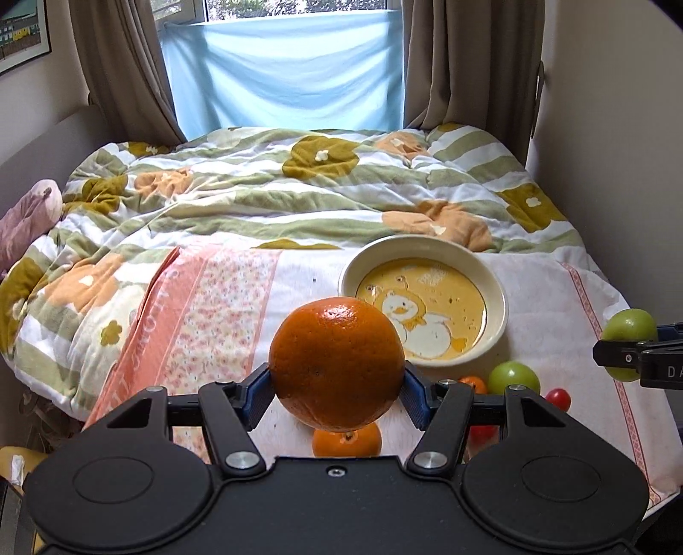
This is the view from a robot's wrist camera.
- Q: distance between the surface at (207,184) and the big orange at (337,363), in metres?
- 1.017 m
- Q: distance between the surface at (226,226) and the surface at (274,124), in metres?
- 0.871 m
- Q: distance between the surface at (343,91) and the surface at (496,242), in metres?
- 1.073 m
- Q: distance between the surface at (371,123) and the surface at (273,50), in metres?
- 0.604 m
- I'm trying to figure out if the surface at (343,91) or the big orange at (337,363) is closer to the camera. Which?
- The big orange at (337,363)
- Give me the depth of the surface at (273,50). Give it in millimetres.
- 1132 mm
